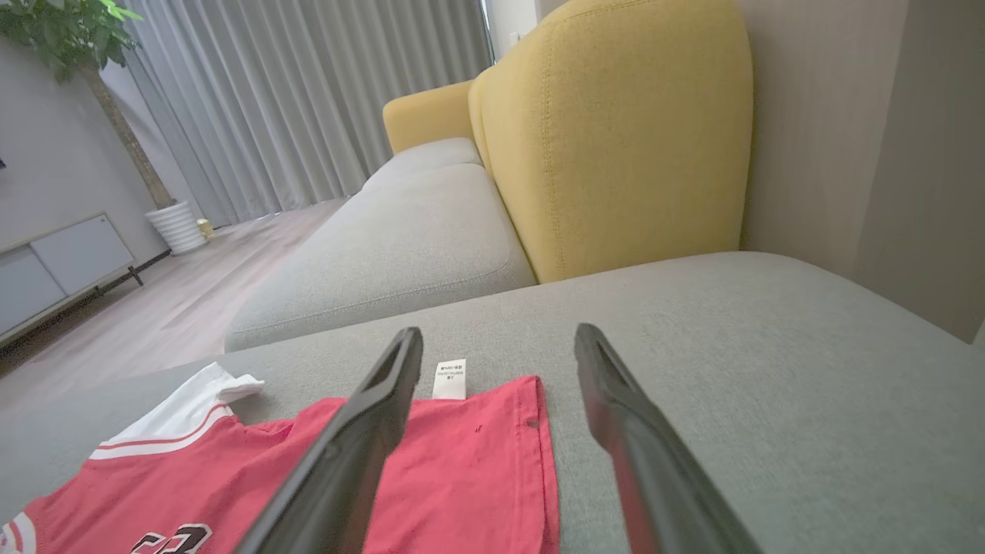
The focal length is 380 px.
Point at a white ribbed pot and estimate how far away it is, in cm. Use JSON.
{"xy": [176, 228], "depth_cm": 293.7}
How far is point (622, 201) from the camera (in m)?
0.524
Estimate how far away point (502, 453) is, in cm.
24.9
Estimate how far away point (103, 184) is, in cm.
261.2
